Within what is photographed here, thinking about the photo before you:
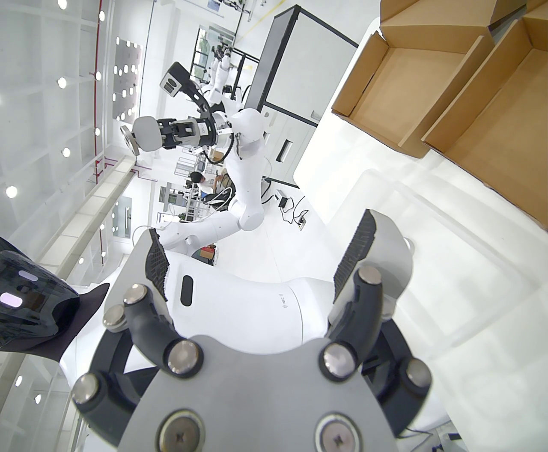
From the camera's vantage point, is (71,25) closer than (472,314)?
No

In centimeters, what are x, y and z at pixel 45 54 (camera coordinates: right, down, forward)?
(-314.2, -242.8, 265.2)

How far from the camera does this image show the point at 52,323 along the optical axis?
343 mm

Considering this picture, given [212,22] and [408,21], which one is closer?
[408,21]

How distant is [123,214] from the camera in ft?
17.165

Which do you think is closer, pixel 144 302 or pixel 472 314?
pixel 144 302

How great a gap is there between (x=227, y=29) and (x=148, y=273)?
16.973ft

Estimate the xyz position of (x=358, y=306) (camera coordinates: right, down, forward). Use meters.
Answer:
(0.032, 0.028, 0.066)

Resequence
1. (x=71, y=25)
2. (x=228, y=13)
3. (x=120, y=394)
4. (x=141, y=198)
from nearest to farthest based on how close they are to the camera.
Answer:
(x=120, y=394) < (x=71, y=25) < (x=228, y=13) < (x=141, y=198)

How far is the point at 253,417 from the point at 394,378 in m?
0.049

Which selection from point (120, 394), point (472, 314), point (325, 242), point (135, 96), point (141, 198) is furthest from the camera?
point (141, 198)

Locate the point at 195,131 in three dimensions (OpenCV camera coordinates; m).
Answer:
(-0.133, -0.177, 0.408)

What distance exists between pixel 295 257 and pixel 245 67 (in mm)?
3324

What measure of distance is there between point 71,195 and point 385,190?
219.22 inches

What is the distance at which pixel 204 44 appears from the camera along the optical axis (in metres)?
3.808

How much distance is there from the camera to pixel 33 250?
344.5 centimetres

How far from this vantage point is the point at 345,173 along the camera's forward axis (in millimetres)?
602

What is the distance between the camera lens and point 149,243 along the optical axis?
4.23 inches

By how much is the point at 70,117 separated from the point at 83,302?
191.69 inches

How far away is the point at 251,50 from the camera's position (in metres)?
3.690

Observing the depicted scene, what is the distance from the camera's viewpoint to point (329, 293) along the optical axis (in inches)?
20.30

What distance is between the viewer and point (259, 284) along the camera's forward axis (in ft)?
1.689

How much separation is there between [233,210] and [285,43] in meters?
0.721
